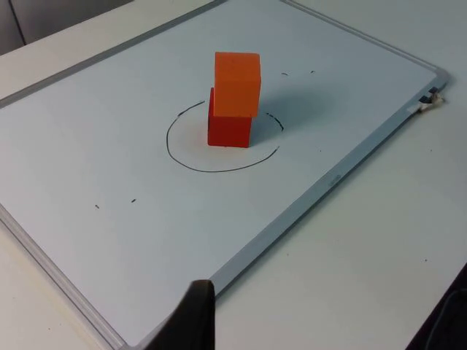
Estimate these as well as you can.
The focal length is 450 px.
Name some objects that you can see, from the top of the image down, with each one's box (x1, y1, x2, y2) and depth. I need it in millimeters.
1. whiteboard: [0, 0, 447, 348], 507 mm
2. orange cube: [214, 52, 261, 118], 474 mm
3. red cube: [208, 88, 252, 148], 524 mm

